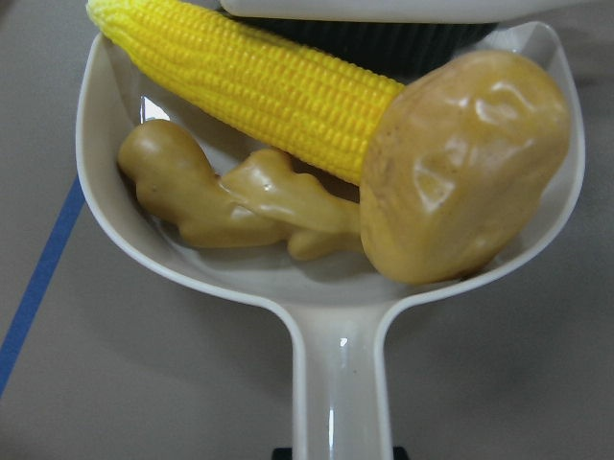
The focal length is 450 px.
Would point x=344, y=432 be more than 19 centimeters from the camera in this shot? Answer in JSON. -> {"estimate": false}
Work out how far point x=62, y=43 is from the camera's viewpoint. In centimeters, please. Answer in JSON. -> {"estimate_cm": 25.7}
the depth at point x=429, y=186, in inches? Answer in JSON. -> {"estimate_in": 5.8}
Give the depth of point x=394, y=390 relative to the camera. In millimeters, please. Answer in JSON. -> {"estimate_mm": 208}
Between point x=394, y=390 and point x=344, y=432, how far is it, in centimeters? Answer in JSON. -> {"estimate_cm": 7.1}
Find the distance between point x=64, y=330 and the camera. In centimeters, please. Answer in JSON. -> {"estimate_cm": 21.7}
